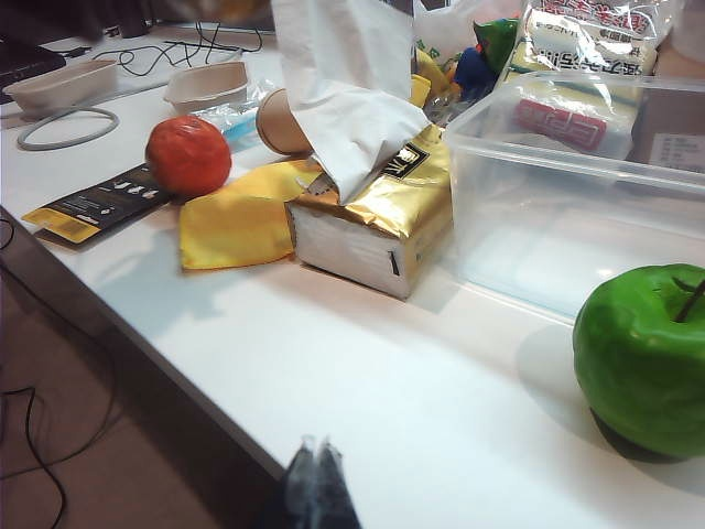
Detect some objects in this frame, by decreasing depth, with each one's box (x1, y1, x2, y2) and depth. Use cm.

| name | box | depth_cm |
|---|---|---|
| beige paper bowl | [2, 60, 117, 118] | 76.6 |
| beige paper bowl | [163, 62, 248, 115] | 74.5 |
| grey cable loop | [17, 106, 120, 151] | 70.9 |
| brown paper cup | [256, 88, 312, 154] | 51.9 |
| black yellow packet | [22, 164, 173, 245] | 47.3 |
| yellow cloth | [180, 161, 322, 269] | 43.1 |
| plastic food bag | [500, 0, 682, 80] | 40.1 |
| gold tissue pack | [286, 125, 452, 299] | 31.3 |
| clear plastic container | [445, 73, 705, 319] | 26.9 |
| green apple | [573, 264, 705, 457] | 19.5 |

